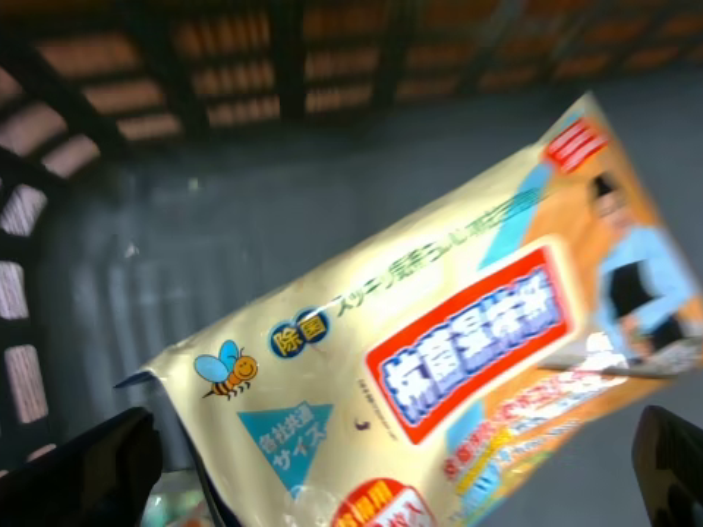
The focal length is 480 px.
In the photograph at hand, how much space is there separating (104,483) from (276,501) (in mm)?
85

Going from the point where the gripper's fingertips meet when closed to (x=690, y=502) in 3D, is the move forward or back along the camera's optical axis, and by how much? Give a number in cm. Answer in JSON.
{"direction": "back", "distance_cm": 2.2}

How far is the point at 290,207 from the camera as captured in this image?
0.208 metres

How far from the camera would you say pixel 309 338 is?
0.523 feet

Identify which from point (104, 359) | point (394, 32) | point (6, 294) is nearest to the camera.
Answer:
point (394, 32)

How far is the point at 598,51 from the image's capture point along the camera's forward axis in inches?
7.27

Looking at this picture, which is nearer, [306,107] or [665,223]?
[306,107]

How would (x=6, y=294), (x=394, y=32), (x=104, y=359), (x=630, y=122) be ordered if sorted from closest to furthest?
(x=394, y=32)
(x=6, y=294)
(x=104, y=359)
(x=630, y=122)

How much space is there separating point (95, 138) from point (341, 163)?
0.093 meters

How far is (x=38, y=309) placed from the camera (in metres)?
0.186

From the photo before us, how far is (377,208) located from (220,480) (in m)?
0.121

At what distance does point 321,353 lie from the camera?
16.0 centimetres

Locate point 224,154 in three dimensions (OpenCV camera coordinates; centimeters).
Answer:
(-5.2, -4.5, 20.3)

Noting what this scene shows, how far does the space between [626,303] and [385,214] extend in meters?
0.106

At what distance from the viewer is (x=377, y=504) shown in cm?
16.4

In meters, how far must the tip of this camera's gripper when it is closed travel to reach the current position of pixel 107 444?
0.051

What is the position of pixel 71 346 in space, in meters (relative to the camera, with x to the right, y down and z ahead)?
(-0.107, 0.032, 0.193)

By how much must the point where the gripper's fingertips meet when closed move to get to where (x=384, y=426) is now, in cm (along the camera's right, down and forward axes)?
(0.3, 2.3, 7.1)

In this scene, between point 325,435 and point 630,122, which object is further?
point 630,122

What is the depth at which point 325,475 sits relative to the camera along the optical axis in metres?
0.160

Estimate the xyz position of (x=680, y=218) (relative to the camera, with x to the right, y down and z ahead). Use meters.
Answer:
(0.165, -0.022, 0.222)

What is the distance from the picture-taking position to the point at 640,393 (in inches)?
7.32

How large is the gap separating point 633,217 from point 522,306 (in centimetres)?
6.1

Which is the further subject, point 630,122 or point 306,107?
point 630,122

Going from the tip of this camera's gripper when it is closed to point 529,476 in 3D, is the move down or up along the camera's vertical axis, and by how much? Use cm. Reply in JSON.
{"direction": "down", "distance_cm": 6.3}

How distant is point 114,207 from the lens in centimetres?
20.0

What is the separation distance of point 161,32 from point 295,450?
131mm
